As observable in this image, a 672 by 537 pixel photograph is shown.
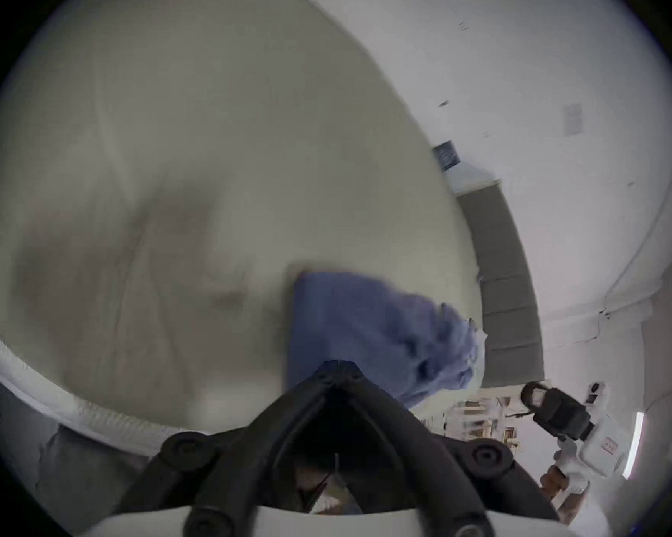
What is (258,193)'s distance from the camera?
15.8 centimetres

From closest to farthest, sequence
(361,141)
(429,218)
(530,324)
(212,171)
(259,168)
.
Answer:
(212,171)
(259,168)
(361,141)
(429,218)
(530,324)

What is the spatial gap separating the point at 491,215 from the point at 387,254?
1.090 m

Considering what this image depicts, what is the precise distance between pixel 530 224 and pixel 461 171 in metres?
0.817

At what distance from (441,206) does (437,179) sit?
0.698 feet

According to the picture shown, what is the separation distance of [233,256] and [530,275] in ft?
3.744

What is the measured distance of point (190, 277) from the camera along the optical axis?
0.111 meters

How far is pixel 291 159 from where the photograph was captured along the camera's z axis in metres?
0.190

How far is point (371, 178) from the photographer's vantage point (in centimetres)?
30.8

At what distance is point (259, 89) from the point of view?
170 mm

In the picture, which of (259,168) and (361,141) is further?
(361,141)

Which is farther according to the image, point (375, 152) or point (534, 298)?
point (534, 298)

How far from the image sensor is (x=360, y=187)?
27.6 cm

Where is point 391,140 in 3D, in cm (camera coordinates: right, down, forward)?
(12.7, -30.0, 44.1)

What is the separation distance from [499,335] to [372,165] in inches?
34.45

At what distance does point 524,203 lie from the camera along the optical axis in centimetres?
114.0

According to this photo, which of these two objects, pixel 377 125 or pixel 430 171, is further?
pixel 430 171

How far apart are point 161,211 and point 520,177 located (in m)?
1.684

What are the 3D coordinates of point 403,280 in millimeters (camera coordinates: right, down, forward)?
(101, 17, 316)

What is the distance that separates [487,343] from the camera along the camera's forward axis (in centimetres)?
74.1

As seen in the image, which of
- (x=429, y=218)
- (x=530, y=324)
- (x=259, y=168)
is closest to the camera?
(x=259, y=168)

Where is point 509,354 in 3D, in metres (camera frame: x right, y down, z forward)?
(0.711, 0.354, 0.662)

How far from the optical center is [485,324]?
78.3 centimetres
